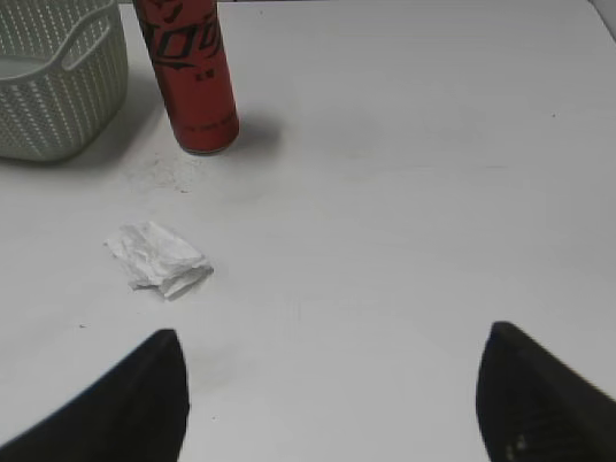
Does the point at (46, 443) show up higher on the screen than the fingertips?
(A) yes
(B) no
(B)
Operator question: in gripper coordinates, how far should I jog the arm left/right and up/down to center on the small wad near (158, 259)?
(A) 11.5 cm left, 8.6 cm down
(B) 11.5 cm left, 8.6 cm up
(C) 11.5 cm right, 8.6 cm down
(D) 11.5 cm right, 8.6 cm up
(A)
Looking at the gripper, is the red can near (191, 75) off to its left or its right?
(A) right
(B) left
(B)
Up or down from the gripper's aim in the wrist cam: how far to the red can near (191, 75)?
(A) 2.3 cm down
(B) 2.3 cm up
(B)
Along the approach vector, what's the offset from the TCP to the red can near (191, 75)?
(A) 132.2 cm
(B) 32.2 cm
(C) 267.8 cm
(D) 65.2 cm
(B)
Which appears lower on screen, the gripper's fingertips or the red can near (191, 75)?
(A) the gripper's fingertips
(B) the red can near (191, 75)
(A)
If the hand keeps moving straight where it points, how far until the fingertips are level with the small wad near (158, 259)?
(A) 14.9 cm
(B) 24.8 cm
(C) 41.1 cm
(B)
